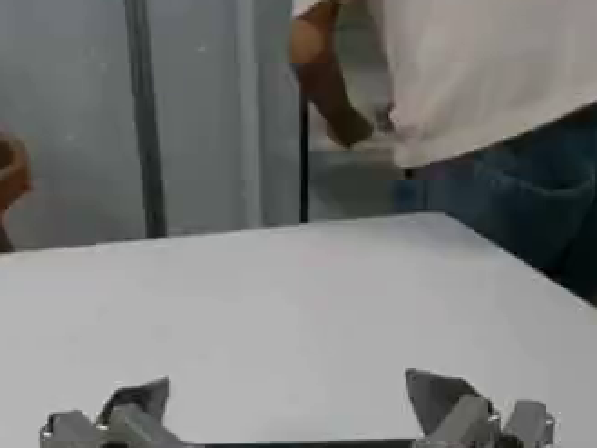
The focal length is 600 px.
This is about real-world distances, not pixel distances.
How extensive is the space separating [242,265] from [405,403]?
9.30 inches

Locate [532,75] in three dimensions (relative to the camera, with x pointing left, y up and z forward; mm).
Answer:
(-234, 148, 619)

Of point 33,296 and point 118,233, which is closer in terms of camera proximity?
point 33,296

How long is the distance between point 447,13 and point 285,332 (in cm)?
42.1

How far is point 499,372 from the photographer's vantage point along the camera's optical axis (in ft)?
1.28

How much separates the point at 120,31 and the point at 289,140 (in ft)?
2.26

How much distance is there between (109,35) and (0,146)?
595mm

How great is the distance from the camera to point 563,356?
409 mm

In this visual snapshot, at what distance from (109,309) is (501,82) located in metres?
0.45

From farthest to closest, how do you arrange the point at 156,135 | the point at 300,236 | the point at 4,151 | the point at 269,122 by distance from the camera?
the point at 156,135 → the point at 269,122 → the point at 4,151 → the point at 300,236

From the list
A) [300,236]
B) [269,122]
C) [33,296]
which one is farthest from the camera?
[269,122]

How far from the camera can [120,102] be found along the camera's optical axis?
5.779 feet

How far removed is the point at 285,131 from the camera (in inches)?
54.72

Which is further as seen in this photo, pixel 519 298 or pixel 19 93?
pixel 19 93

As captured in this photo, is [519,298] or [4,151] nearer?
[519,298]

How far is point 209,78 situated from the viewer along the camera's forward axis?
1798 mm

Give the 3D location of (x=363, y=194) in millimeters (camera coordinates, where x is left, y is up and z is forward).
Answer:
(-133, 58, 1259)

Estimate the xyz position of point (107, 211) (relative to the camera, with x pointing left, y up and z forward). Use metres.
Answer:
(0.590, 0.038, 1.843)

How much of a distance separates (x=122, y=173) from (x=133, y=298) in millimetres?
1410

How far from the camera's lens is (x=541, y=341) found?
42.7 cm

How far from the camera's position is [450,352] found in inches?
16.16

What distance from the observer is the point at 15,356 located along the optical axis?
0.40m

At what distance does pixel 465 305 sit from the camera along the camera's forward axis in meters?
0.48
